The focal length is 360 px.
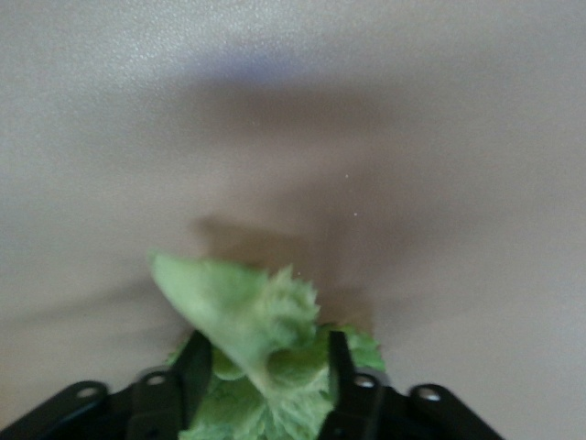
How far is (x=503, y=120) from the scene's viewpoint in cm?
13.5

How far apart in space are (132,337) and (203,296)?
6.8 centimetres

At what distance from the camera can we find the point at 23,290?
153mm

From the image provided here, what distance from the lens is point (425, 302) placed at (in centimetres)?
16.6

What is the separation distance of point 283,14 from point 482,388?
20.5cm

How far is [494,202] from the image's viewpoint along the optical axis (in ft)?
0.48

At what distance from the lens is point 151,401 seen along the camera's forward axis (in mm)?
105

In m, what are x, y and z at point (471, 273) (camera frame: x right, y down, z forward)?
(0.080, 0.024, 0.161)

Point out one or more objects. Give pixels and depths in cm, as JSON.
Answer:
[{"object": "leaf", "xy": [265, 357], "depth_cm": 14.1}]

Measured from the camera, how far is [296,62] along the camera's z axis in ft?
0.41

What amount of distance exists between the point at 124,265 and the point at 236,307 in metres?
0.06

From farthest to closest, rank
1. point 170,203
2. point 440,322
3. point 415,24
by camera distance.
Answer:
point 440,322 → point 170,203 → point 415,24

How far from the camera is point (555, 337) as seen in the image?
0.18m

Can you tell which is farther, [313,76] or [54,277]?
[54,277]

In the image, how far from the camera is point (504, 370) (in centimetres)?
18.6

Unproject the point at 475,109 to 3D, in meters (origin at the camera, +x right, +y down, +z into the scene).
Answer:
(0.068, -0.042, 0.133)

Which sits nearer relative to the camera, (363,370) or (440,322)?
(363,370)

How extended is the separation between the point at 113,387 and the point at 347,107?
174 mm
